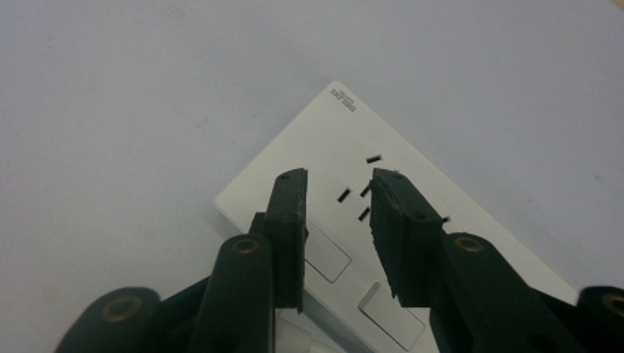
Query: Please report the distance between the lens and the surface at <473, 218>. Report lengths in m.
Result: The depth is 0.152 m.
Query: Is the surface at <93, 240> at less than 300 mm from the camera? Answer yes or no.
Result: Yes.
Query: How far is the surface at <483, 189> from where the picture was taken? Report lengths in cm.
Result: I'd say 18.3 cm.
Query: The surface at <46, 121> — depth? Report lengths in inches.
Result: Its depth is about 6.2 in.
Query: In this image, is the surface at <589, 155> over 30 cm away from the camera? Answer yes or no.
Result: No.
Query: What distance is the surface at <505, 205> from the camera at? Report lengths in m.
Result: The depth is 0.183 m.
